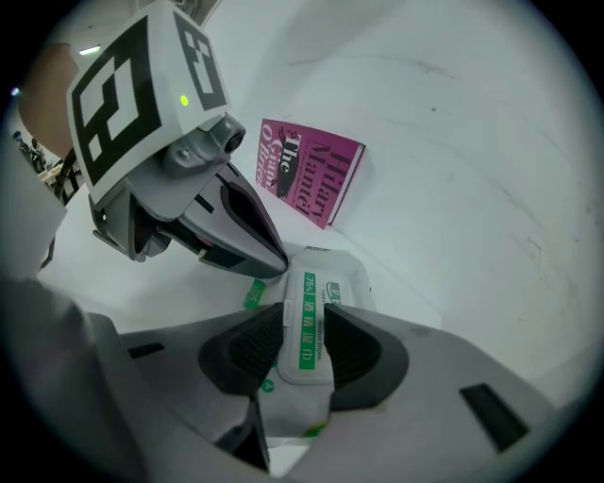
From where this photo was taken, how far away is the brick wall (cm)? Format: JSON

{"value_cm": null}

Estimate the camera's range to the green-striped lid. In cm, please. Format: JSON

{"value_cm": 11.3}

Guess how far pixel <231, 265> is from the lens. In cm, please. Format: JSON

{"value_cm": 9.8}

